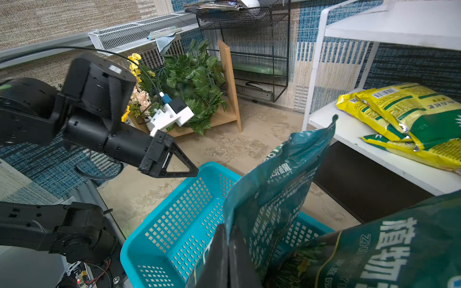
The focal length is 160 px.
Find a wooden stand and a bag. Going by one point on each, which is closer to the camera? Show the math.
Wooden stand: at (221, 117), depth: about 64.6 cm
Bag: at (349, 104), depth: about 35.9 cm
Comparison: 35.9 < 64.6
Answer: bag
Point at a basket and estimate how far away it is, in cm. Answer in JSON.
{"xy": [162, 250], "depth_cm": 37.4}
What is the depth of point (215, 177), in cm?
44.0
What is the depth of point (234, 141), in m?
0.65
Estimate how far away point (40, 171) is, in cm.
50.6
